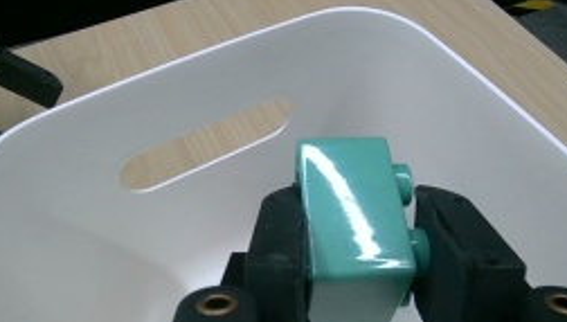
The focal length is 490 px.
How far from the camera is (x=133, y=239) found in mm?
239

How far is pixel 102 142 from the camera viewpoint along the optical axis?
7.69 inches

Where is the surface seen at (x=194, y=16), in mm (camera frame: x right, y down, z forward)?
(-78, -127, 450)

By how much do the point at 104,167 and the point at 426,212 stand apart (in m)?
0.149

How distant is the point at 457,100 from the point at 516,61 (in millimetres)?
250

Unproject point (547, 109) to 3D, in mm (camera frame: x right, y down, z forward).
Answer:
(206, -40, 368)

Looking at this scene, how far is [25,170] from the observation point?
0.589ft

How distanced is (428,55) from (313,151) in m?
0.111

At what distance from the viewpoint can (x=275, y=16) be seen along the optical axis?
1.462 feet

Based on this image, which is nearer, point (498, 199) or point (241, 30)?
point (498, 199)

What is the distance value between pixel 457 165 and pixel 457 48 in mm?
237

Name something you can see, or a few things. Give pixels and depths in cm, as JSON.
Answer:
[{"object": "teal brick", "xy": [352, 228], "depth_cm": 9.3}, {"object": "white bin", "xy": [68, 217], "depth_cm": 20.5}]

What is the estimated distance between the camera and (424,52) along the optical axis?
20.0cm

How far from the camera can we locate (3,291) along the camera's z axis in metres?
0.155

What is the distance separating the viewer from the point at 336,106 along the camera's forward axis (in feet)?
0.806

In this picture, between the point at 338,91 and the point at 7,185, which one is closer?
the point at 7,185

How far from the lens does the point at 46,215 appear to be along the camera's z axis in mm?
194

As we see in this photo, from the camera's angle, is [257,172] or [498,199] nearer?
[498,199]
